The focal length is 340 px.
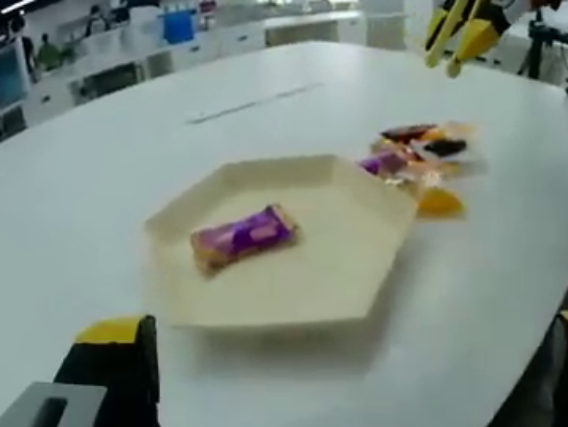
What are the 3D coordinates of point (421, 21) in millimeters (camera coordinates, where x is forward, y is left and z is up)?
(3667, -1764, 2578)

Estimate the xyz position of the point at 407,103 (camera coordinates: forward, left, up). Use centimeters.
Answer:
(53.4, -21.3, 19.2)

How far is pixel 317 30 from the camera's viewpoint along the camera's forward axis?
2.901 metres

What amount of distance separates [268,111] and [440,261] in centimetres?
42.5

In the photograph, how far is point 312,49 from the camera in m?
1.094

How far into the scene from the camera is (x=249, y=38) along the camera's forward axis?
2.452m

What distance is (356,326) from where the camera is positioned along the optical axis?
20.6 centimetres

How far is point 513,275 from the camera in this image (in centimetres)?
20.6

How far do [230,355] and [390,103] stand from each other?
0.489 meters

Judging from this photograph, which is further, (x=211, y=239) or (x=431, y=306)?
(x=211, y=239)

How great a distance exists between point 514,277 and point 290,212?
20.1cm

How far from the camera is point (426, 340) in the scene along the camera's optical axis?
7.28 inches

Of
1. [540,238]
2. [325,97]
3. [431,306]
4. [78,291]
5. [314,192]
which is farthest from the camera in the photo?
[325,97]

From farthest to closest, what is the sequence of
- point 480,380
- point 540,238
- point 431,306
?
point 540,238 > point 431,306 > point 480,380

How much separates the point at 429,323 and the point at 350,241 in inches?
3.76

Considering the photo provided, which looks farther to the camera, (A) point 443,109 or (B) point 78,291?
(A) point 443,109

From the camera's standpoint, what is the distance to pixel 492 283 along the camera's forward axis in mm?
206

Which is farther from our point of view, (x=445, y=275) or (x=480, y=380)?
(x=445, y=275)

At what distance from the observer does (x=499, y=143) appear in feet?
1.228

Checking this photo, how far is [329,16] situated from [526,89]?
2980mm

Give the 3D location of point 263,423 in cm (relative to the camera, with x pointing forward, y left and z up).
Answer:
(16.1, 1.7, -11.7)

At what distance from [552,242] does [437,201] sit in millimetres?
116

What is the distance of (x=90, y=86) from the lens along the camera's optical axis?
2751 millimetres
